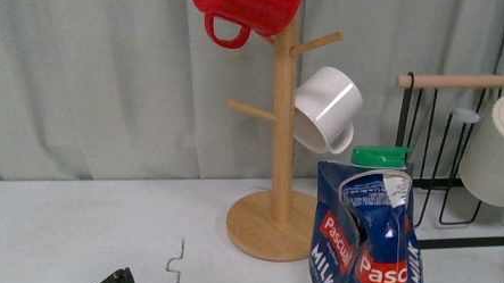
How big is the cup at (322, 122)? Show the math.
True size: about 9.2 cm
Edge pixels: (314, 152), (337, 69)
Apparent size = sqrt((337 - 314)^2 + (152 - 69)^2) = 86 px
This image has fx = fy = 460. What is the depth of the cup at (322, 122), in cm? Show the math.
Distance from the camera = focal length * true size / apparent size = 460 * 9.2 / 86 = 49.2 cm
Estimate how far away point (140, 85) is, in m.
0.52
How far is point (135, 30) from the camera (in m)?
0.48
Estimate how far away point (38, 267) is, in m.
0.47
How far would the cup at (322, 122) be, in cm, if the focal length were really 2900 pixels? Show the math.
Distance from the camera = focal length * true size / apparent size = 2900 * 9.2 / 86 = 310.2 cm
